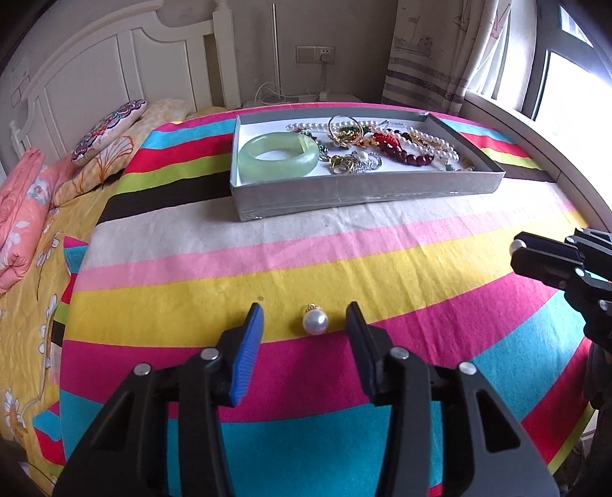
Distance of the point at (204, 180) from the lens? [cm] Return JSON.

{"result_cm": 21.8}

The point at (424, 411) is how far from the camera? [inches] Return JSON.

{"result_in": 1.9}

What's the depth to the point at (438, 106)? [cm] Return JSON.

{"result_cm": 63.3}

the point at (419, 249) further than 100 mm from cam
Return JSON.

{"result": true}

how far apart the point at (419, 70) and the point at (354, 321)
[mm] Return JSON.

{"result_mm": 933}

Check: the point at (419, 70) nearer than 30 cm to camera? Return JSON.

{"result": false}

